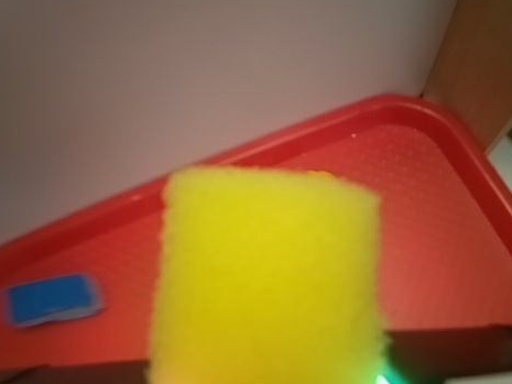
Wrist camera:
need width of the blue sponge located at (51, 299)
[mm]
32 mm
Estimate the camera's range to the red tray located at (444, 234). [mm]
249 mm
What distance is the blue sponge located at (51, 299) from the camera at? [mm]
251 mm
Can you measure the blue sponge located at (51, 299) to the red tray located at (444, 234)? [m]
0.280 m
